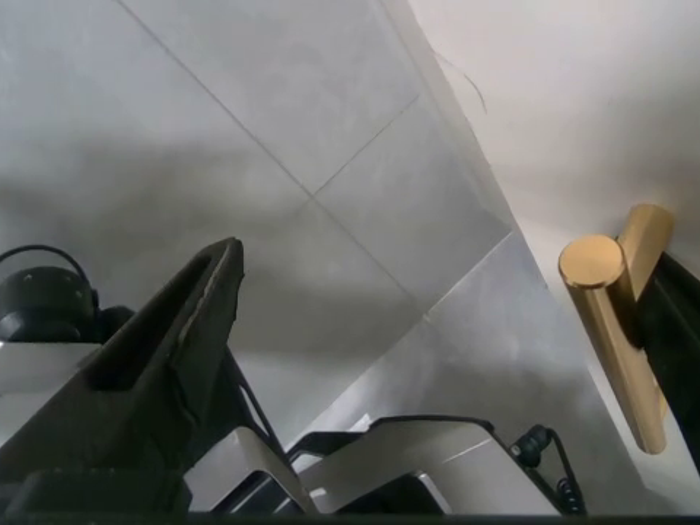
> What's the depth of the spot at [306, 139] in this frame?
580 millimeters
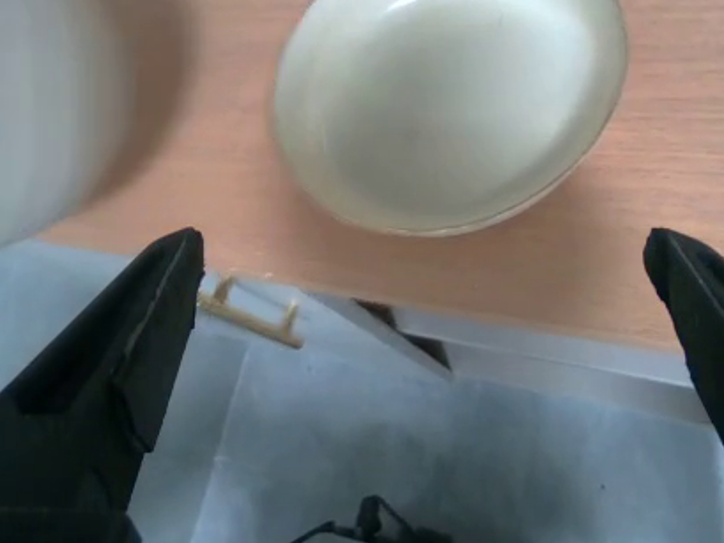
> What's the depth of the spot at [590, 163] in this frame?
231 millimeters
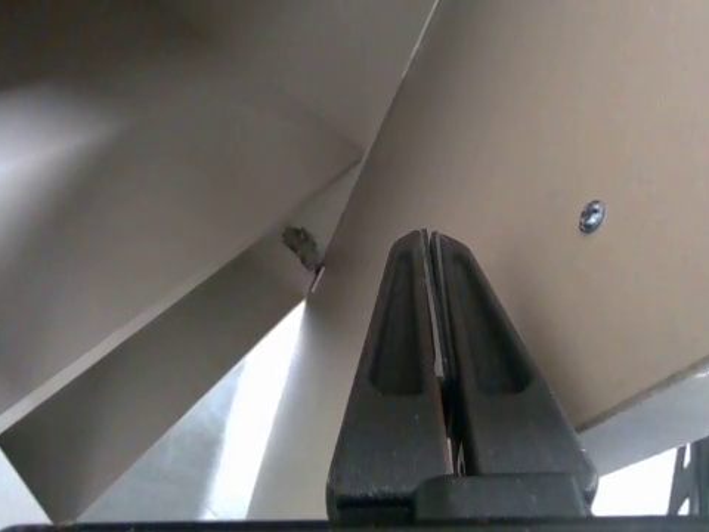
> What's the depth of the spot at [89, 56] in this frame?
444 millimeters
